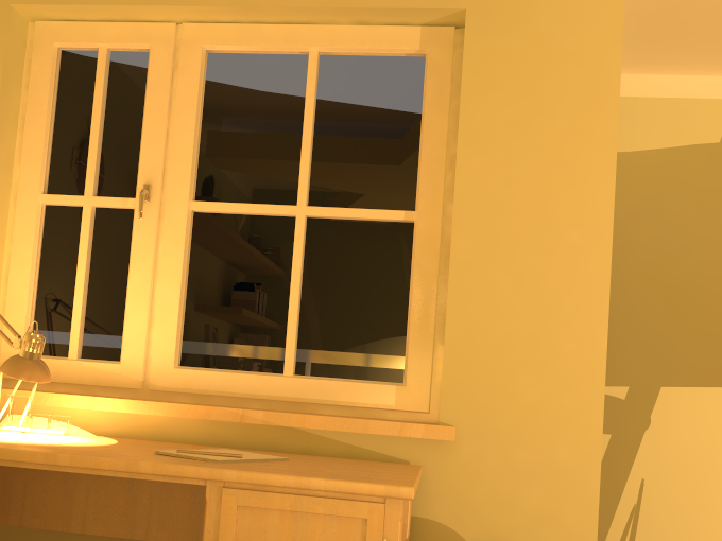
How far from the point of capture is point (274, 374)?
2961 millimetres

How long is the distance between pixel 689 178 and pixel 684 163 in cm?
7

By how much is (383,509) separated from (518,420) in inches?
31.2

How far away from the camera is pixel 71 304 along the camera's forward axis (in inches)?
121

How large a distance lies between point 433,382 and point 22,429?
4.09 feet

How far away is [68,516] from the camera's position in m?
2.75

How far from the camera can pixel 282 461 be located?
243 centimetres

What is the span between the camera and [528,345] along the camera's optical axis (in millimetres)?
2774

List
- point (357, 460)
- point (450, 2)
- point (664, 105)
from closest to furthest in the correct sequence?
point (357, 460) → point (450, 2) → point (664, 105)

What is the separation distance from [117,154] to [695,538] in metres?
2.81

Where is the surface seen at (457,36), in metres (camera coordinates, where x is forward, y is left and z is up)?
(3.07, -0.30, 0.75)

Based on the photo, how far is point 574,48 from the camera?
2879 millimetres

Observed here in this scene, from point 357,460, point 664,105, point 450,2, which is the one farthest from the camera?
point 664,105

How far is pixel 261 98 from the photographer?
3.11 metres

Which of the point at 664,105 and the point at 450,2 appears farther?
the point at 664,105

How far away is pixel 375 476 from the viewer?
222cm

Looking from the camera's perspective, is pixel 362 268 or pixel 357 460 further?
pixel 362 268

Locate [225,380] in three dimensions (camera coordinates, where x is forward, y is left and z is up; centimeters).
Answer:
(296, 43, -35)

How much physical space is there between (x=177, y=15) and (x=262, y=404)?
130 centimetres

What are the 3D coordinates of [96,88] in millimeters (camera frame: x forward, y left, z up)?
(3148, 894, 615)

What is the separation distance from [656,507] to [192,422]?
218 centimetres

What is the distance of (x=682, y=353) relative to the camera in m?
4.09
